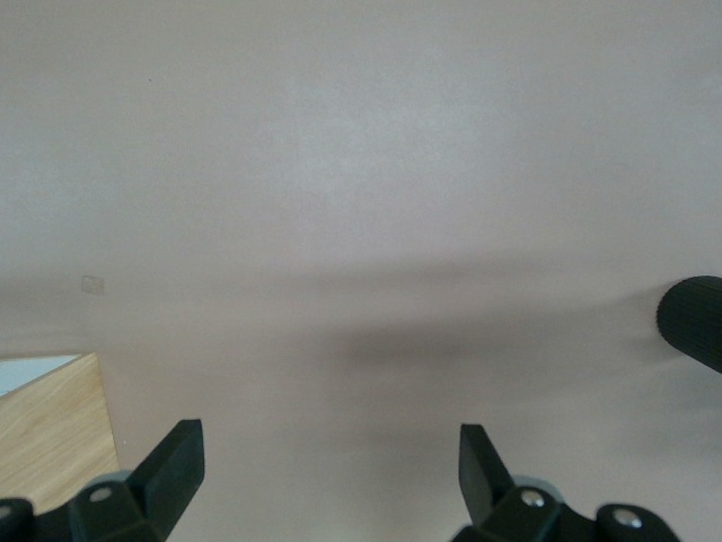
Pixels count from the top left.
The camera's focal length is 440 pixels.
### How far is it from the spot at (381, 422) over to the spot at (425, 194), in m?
About 0.292 metres

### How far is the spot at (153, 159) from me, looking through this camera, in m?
About 0.518 metres

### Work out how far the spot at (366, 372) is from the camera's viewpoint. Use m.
About 0.548 metres

